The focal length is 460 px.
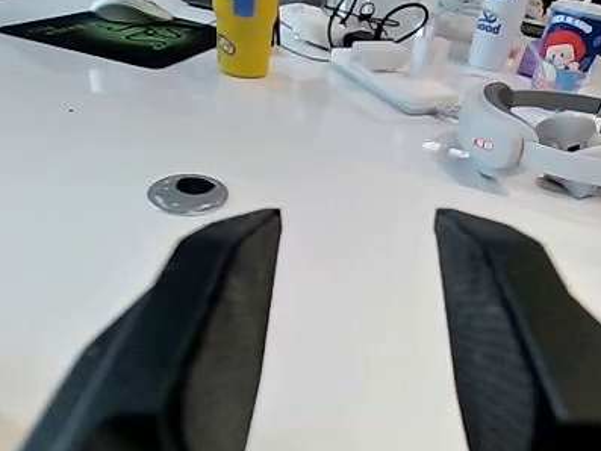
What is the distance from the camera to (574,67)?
62.1cm

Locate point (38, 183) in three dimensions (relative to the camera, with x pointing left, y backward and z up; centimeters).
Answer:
(18.7, -35.2, 3.1)

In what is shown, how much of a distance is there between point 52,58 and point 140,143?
0.844 ft

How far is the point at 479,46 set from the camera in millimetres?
820

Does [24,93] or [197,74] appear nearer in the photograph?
[24,93]

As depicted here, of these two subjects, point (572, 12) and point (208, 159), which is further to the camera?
point (572, 12)

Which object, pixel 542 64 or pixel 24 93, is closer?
pixel 24 93

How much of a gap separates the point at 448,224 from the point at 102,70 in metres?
0.580

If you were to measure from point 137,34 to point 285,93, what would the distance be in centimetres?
29.8

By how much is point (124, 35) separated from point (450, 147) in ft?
1.699

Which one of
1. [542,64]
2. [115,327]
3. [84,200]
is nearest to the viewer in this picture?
[115,327]

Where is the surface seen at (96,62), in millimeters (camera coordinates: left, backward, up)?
(249, -587, 201)

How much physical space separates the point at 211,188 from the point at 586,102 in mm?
443

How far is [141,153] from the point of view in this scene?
407mm

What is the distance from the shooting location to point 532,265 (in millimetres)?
68

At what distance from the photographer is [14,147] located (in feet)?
1.279

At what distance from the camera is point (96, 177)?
1.201 feet

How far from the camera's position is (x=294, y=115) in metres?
0.528

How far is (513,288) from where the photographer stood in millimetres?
64

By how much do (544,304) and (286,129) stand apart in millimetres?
446

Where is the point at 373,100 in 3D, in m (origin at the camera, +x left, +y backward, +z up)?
(-0.099, -0.609, 0.170)

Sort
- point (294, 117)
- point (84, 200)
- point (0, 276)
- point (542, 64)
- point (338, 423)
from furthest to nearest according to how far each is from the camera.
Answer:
point (542, 64) → point (294, 117) → point (84, 200) → point (0, 276) → point (338, 423)

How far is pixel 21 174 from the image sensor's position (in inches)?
14.13
